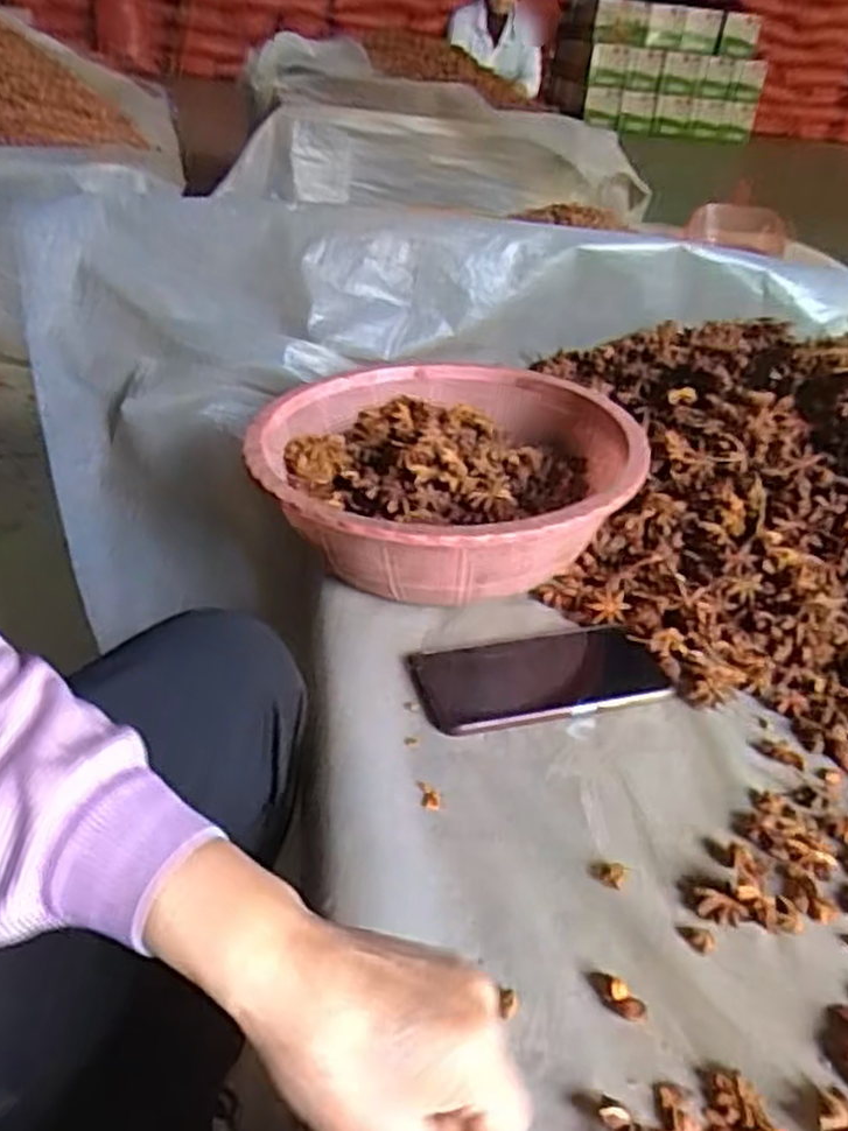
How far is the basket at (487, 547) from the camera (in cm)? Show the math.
Endpoints: (241, 453), (651, 453)
Actual size: about 33.3 cm
Size in pixels = 651 - 241 = 410 px
Focal length: about 870 px
Distance from the camera = focal length * actual size / size in pixels = 870 * 33.3 / 410 = 70.7 cm
